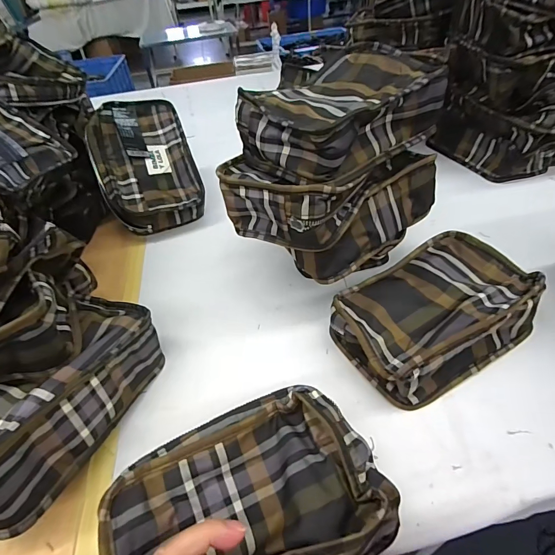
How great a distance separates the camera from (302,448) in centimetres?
26.6

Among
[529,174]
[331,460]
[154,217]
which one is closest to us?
[331,460]

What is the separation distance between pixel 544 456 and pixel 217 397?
0.913 feet

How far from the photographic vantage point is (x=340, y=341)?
374 mm

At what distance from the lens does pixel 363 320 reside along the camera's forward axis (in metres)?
0.335

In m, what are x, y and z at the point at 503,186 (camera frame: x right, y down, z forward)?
(0.389, -0.157, 0.621)

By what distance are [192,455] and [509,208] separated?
0.633m

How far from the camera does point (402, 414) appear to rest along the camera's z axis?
31.3 centimetres

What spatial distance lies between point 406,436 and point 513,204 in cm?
50.4

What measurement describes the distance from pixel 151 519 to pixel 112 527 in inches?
0.96

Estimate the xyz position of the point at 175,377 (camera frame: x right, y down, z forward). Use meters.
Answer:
(-0.104, 0.102, 0.367)

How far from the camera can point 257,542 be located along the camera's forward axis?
24.8cm

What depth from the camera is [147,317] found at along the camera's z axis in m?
0.343

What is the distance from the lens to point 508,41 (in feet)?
1.689

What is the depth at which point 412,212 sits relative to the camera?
401 millimetres

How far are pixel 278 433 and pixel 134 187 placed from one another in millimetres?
409

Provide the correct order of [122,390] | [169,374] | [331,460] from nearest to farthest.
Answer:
[331,460] → [122,390] → [169,374]

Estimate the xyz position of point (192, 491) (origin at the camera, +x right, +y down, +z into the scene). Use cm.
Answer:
(-6.0, 15.1, 25.4)

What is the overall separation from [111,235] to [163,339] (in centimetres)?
25.7

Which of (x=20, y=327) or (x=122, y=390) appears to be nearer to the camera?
(x=20, y=327)

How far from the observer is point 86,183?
601 mm

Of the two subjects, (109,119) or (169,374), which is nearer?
(169,374)

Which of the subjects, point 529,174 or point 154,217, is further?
point 529,174
